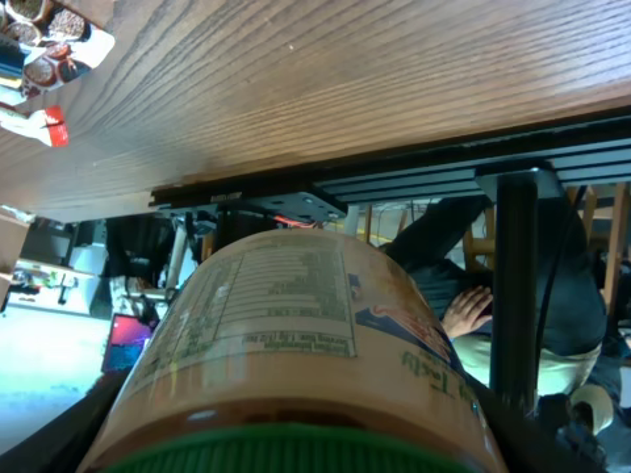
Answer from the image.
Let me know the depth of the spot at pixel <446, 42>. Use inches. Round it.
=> 8
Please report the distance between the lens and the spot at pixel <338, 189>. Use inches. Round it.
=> 14
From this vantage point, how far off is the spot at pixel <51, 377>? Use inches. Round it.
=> 119
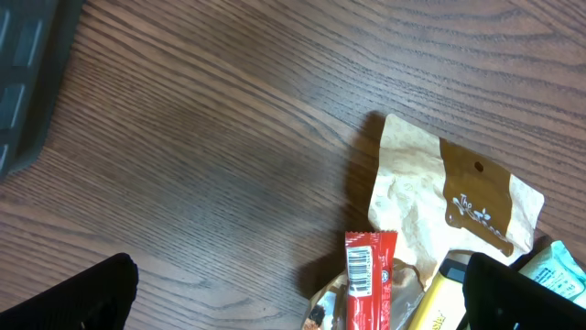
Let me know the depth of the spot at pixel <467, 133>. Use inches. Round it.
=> 9
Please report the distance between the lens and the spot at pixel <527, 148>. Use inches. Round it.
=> 9
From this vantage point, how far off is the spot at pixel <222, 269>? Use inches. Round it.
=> 9
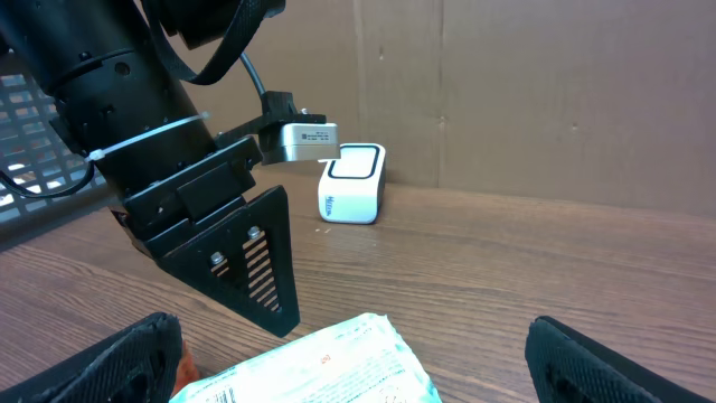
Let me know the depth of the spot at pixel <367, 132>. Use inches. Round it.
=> 26
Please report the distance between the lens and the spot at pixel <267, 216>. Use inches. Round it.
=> 7
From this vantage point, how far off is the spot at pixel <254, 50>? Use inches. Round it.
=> 28
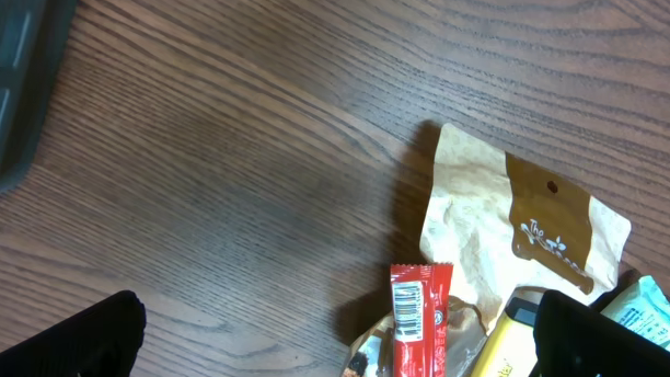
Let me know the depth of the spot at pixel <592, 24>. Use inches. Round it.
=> 8
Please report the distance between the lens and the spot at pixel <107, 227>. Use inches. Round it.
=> 9
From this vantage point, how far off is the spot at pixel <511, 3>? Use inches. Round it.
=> 8
